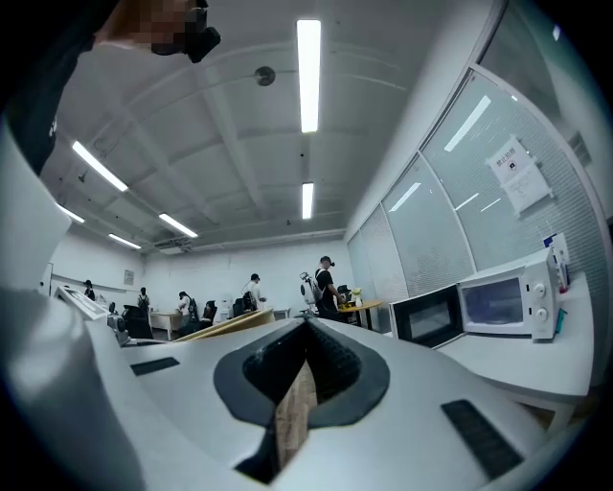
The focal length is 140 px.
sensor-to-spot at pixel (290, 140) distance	2.25 m.
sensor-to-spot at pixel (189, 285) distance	3.67 m.
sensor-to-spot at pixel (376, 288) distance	2.59 m.
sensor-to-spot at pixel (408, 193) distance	1.55 m.
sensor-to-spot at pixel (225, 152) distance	2.20 m.
